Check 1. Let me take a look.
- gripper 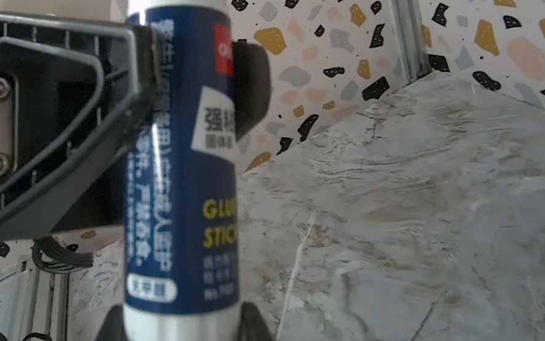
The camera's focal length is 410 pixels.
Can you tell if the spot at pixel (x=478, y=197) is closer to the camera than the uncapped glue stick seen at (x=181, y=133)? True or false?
false
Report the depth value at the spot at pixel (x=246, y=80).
0.095 metres
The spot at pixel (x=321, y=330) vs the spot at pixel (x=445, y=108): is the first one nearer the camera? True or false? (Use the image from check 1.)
true
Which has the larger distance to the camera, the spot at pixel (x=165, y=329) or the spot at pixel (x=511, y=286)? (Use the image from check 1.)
the spot at pixel (x=511, y=286)
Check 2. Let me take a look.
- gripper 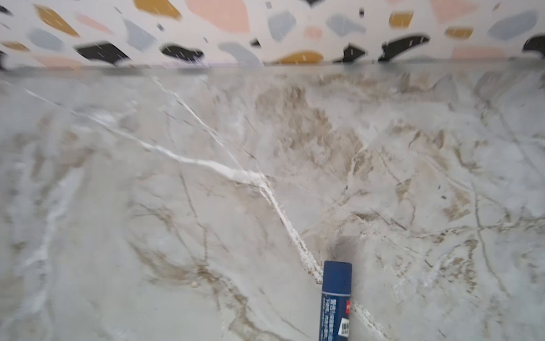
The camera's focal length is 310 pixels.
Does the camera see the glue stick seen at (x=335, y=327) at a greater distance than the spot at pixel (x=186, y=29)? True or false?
false
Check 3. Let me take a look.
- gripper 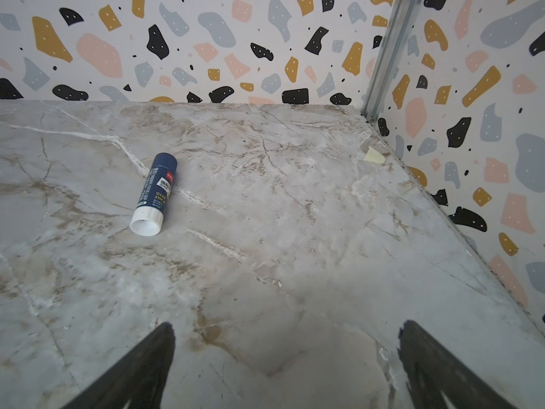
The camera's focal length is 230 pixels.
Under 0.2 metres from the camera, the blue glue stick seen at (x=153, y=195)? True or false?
false
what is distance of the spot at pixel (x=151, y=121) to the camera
0.377 metres
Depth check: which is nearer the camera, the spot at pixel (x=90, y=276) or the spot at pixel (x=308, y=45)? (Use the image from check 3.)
the spot at pixel (x=90, y=276)
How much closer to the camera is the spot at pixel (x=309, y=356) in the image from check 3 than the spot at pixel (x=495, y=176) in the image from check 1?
0.420 metres
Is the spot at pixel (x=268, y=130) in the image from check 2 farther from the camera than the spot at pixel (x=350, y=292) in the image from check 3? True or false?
true
